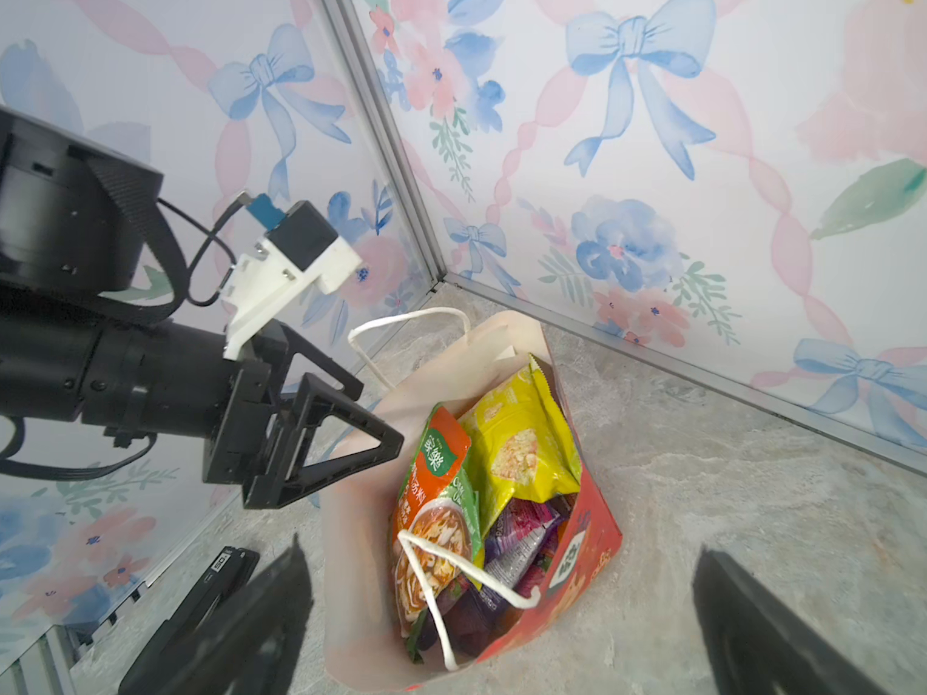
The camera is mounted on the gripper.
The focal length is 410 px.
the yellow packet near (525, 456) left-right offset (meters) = 0.017 right
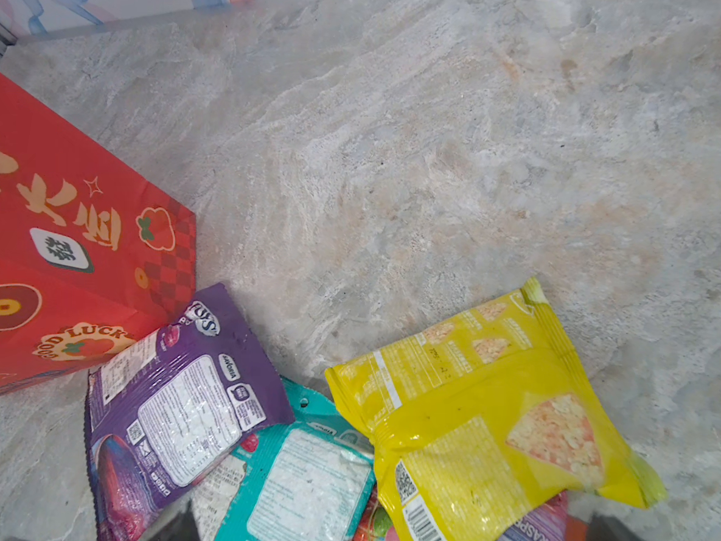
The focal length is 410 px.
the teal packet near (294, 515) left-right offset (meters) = 0.053 left
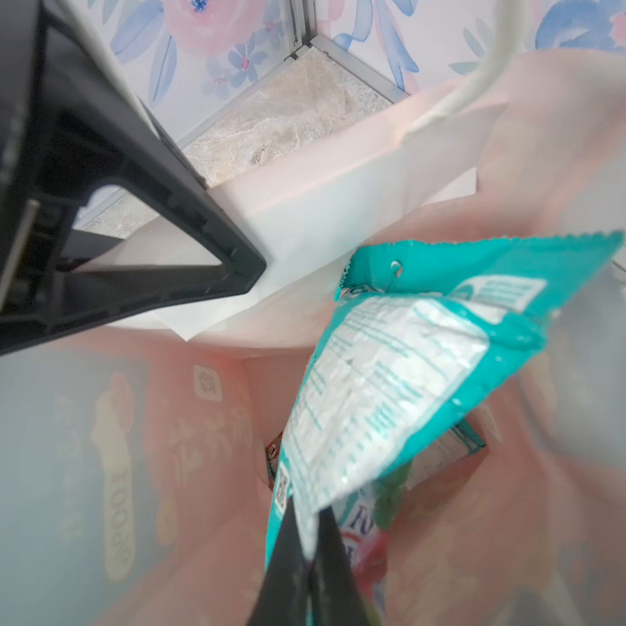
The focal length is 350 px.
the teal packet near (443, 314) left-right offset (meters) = 0.028 right
